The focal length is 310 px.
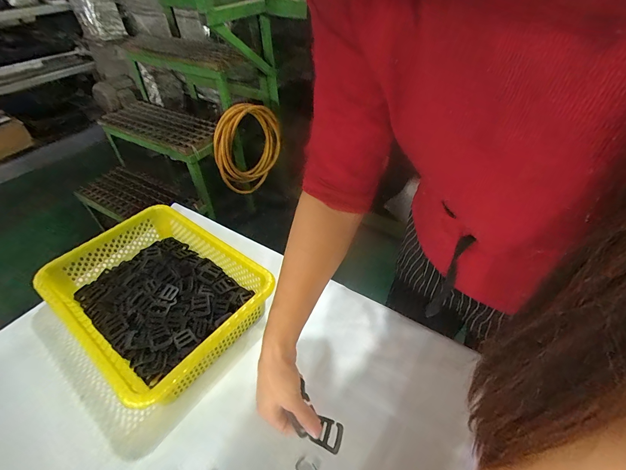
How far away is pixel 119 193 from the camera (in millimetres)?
1560

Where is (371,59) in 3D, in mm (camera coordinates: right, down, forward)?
(40, -120, 213)

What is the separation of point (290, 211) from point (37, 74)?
6.025 ft

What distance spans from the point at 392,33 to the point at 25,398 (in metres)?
0.664

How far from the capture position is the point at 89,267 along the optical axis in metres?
0.597

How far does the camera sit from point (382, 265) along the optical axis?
906mm

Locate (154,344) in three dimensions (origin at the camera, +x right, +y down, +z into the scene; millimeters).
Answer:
(-254, 176, 501)

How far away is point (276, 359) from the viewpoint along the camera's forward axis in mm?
354

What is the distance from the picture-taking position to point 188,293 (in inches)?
22.34

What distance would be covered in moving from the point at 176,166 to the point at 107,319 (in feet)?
4.859

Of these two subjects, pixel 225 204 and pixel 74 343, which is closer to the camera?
pixel 74 343

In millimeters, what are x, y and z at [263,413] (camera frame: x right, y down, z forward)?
(-59, 213, 373)

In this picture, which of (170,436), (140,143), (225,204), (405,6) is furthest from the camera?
(225,204)

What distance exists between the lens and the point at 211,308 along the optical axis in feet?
1.791

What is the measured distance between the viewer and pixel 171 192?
1.795 m

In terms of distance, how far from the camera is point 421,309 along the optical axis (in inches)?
24.35

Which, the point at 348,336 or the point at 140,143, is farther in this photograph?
the point at 140,143

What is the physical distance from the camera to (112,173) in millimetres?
1566

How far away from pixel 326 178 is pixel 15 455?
0.551 metres

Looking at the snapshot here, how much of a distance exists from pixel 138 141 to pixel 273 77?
27.62 inches

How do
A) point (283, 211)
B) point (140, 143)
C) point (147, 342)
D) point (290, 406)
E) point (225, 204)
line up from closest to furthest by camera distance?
1. point (290, 406)
2. point (147, 342)
3. point (140, 143)
4. point (225, 204)
5. point (283, 211)

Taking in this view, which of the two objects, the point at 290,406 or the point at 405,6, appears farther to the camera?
the point at 290,406

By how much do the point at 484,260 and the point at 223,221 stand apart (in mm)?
1515
